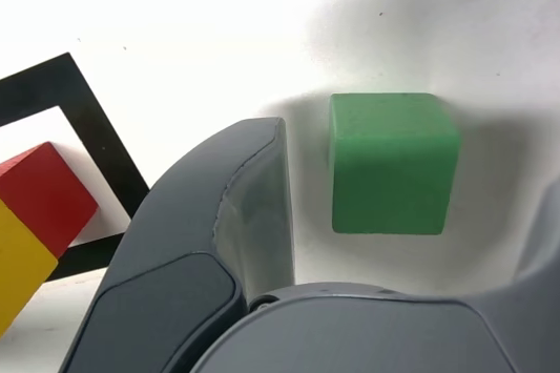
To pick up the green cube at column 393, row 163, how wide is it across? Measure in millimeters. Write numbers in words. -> forty millimetres
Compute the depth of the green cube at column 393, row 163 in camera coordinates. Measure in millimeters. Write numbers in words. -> one hundred thirty-one millimetres
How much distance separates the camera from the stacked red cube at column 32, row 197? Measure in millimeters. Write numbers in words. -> one hundred sixty-seven millimetres
